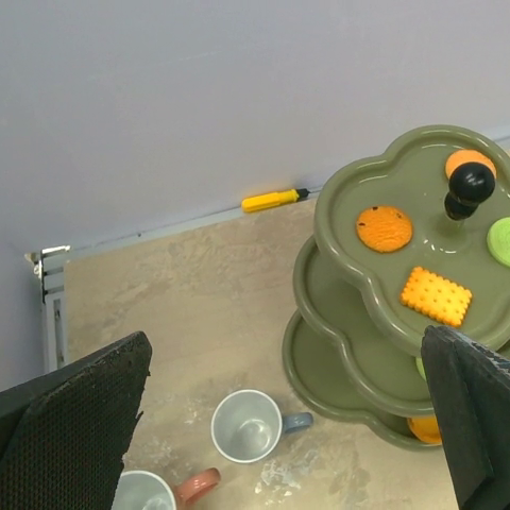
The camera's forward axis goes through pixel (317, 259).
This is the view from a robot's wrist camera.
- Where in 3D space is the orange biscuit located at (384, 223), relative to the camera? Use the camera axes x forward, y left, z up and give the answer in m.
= (0.355, -0.052, 0.028)
